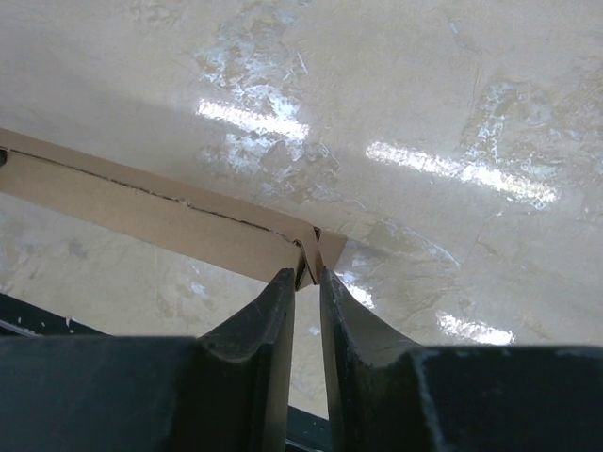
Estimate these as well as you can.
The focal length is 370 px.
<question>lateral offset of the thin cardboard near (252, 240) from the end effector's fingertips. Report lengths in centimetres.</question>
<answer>left 2.5 centimetres</answer>
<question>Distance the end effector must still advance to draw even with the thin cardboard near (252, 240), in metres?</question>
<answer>0.027 metres</answer>
